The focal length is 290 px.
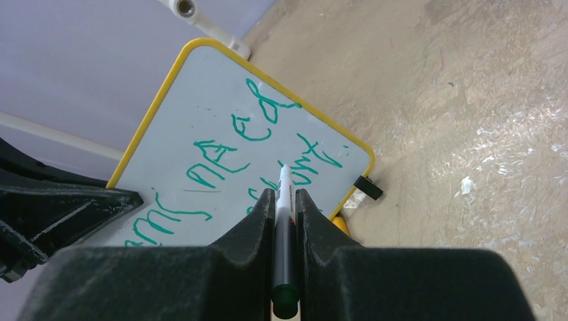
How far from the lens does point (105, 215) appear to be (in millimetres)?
241

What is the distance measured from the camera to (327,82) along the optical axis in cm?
41.4

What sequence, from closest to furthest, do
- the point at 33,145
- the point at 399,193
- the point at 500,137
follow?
the point at 500,137 < the point at 399,193 < the point at 33,145

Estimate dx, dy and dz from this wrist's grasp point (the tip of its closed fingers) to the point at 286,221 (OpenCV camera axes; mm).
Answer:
(1, -4, -36)

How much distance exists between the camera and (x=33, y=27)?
21.79 inches

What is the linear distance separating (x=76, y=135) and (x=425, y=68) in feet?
2.893

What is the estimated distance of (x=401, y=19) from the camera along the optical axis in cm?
36.0

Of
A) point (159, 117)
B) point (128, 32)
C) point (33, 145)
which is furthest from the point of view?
point (33, 145)

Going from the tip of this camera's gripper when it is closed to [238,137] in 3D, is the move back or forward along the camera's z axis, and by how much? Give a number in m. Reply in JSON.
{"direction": "forward", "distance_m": 0.105}

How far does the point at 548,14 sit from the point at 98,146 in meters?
0.978

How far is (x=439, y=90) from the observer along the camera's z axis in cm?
30.1

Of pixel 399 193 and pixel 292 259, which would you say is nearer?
pixel 292 259

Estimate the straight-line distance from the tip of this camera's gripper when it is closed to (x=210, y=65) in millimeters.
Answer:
141

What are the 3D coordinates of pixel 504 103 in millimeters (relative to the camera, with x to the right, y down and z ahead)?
(193, -55, 258)

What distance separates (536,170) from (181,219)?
30.7 cm

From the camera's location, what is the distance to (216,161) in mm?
258

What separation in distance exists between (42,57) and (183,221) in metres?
0.602

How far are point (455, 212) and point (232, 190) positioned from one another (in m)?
0.204

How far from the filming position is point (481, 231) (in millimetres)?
242

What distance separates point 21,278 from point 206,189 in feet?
0.788

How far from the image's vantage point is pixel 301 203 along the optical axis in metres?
0.122

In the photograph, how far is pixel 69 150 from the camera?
2.748ft

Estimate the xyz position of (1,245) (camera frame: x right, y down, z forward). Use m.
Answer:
(-0.217, 0.061, 0.216)

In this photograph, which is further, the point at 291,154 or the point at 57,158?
the point at 57,158

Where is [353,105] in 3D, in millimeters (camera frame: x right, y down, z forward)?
(81, -75, 370)

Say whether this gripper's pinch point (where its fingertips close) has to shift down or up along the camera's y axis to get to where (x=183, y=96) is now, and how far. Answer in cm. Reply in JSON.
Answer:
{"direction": "up", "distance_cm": 8.0}

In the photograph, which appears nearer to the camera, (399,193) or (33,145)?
(399,193)
